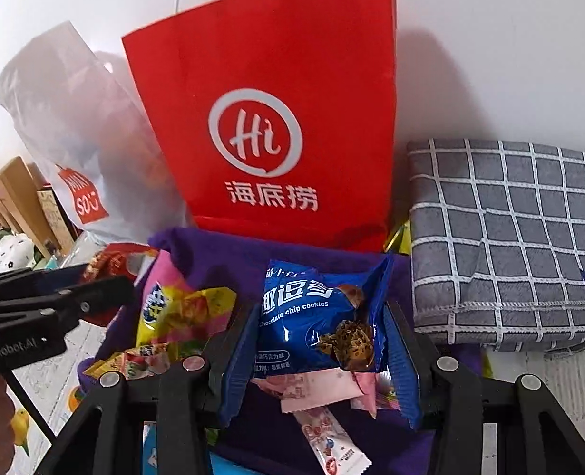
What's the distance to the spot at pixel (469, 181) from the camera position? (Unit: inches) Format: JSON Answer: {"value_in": 10.6}
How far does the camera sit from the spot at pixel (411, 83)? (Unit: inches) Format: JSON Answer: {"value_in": 10.8}
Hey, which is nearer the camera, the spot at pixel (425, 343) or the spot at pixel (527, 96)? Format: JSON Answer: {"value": "spot at pixel (425, 343)"}
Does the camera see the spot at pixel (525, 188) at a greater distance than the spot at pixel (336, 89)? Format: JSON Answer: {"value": true}
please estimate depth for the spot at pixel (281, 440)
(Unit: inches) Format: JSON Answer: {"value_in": 7.6}
